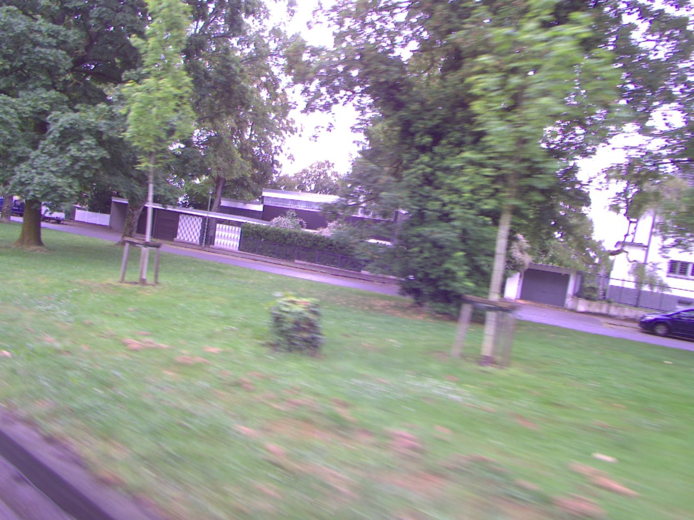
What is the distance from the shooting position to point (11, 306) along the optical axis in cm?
681

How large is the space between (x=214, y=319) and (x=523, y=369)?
5.33 m

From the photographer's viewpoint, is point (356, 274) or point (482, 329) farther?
point (356, 274)

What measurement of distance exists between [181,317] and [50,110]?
10.4m

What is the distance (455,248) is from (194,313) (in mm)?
6466

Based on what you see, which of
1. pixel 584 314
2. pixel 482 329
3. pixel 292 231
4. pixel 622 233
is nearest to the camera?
pixel 482 329

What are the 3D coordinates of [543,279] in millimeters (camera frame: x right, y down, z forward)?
(12949, 1219, 27684)

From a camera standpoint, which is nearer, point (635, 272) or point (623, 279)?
point (635, 272)

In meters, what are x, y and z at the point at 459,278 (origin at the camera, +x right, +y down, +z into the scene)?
(2.85, 0.46, 10.65)

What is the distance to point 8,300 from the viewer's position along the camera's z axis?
7201 mm

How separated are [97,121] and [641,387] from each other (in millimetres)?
14959

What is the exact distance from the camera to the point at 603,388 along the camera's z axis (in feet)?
19.2

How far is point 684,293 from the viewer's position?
26.9m

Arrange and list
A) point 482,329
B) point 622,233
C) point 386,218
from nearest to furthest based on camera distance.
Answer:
1. point 482,329
2. point 386,218
3. point 622,233

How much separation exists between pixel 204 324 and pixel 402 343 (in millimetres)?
3406

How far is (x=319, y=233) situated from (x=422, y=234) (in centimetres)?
2345

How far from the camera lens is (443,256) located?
38.0 feet

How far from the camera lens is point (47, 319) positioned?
6135mm

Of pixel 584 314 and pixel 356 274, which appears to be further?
pixel 356 274

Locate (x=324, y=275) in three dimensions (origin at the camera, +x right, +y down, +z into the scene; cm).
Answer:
(-146, 98, 2853)

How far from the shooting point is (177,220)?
4252cm

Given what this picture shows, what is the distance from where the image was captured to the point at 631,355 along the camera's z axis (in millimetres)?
9587

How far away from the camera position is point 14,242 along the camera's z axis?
1873cm
